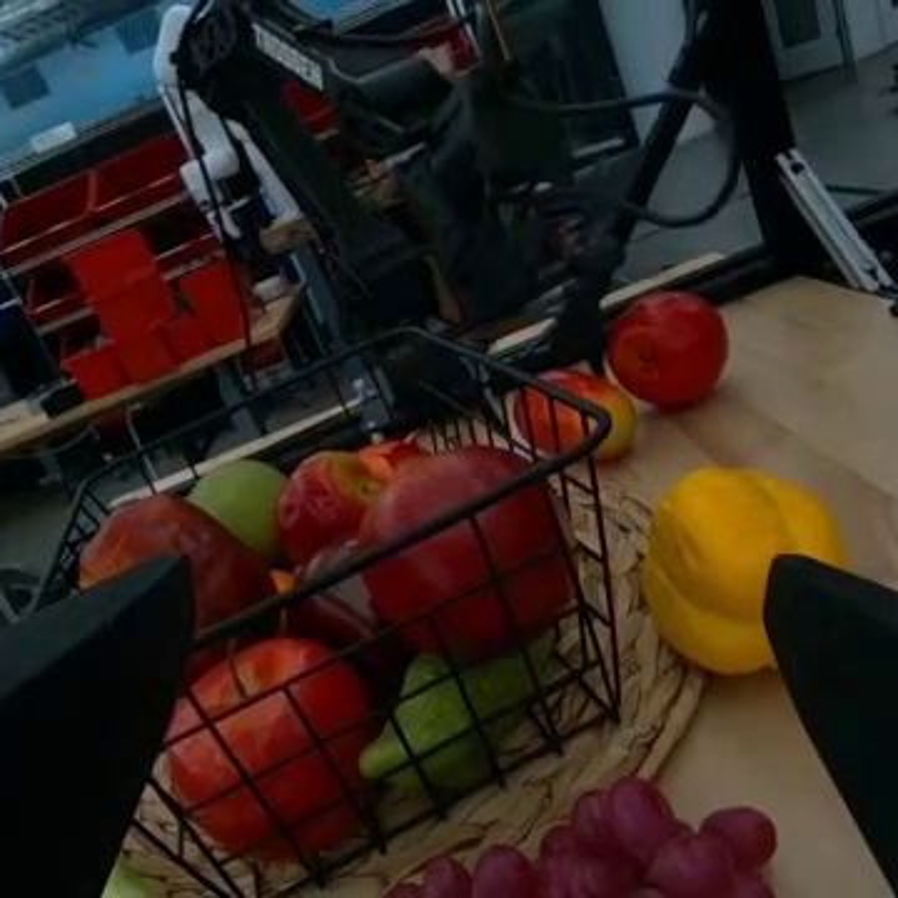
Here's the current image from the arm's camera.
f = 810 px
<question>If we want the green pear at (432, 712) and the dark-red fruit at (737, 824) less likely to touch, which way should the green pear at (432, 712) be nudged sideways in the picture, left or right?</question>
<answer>left</answer>
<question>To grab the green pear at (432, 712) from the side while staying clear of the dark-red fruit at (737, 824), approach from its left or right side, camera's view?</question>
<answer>left</answer>
